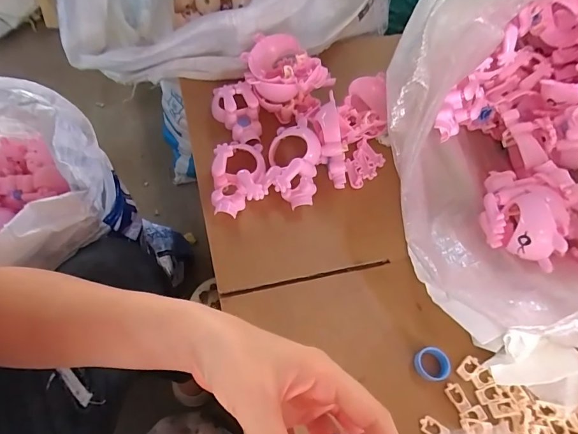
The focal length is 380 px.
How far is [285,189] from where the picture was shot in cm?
39.0

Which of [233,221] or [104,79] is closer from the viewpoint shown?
[233,221]

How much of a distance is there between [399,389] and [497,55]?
1.204ft

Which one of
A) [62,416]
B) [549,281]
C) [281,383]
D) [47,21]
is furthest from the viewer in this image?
[47,21]

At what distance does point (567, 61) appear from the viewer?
48.1 cm

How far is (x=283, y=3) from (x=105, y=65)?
24.9 cm

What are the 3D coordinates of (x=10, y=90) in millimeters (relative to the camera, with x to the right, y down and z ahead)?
(-322, -146, 402)

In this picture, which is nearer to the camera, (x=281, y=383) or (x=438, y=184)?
(x=281, y=383)

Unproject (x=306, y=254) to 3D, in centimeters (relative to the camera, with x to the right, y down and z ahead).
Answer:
(1.7, 3.9, 39.0)

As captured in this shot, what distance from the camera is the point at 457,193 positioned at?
0.410m

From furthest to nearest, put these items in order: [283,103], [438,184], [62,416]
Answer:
[283,103] > [438,184] > [62,416]

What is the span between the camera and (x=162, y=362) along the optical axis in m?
0.253

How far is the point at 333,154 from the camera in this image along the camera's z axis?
1.357 feet

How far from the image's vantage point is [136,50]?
0.479 m

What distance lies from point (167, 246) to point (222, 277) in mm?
379

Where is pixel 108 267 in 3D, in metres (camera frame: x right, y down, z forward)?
(-0.173, 0.048, 0.342)

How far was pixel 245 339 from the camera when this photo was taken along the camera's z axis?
22.5 centimetres

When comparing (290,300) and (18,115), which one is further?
(18,115)

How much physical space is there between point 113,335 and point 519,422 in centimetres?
33.2

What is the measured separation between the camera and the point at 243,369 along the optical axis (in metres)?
0.210

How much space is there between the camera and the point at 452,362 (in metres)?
0.351

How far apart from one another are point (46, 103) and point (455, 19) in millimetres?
446

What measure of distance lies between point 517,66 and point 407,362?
36.3 cm
